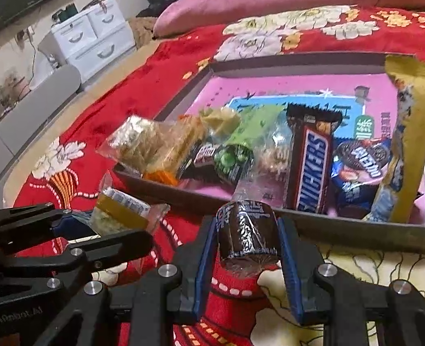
[request] Is the separation between the surface at (x=247, y=215) and the camera under 20 centimetres? True or false?
[reply] True.
[request] what is distance between the shallow dark tray at (x=382, y=232) and the small dark chocolate roll at (x=250, y=236)
Roughly is fine. Reply in plain English.
[reply] The distance is about 8 centimetres.
[request] how far away is the tall yellow packet at (x=409, y=133) from the surface at (x=247, y=215)
Roughly is fine. Reply in plain English.
[reply] 9 centimetres
[request] Work out which of the tall yellow packet at (x=409, y=133) and the shallow dark tray at (x=382, y=232) is closer to the camera. Reply in plain English.
[reply] the tall yellow packet
[request] Camera distance of the small dark chocolate roll at (x=250, y=236)? Roughly is fine. Reply in plain English.
[reply] About 10 centimetres from the camera.
[request] If I'm looking through this camera, how far away is the surface at (x=125, y=280)? Roughly is fine. Reply in plain English.
[reply] The depth is 19 centimetres.
[request] Is the camera more than 30 centimetres away from the surface at (x=114, y=96)? True or false?
[reply] True.
[request] Distance of the surface at (x=226, y=288) from the lens? Roughly is fine. Reply in plain English.
[reply] Close to 16 centimetres.
